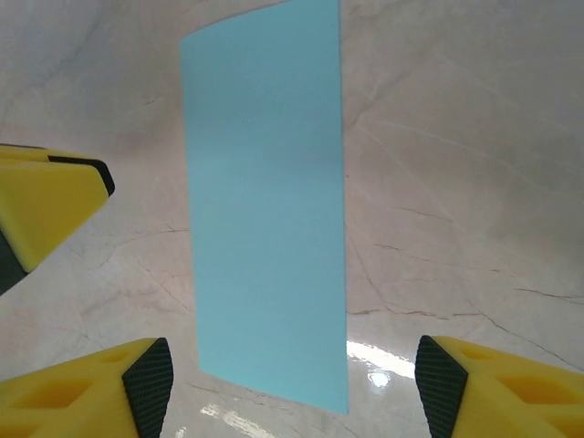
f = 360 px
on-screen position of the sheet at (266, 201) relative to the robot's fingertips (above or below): above
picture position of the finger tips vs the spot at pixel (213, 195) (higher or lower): lower
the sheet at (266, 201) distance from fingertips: 0.10 m
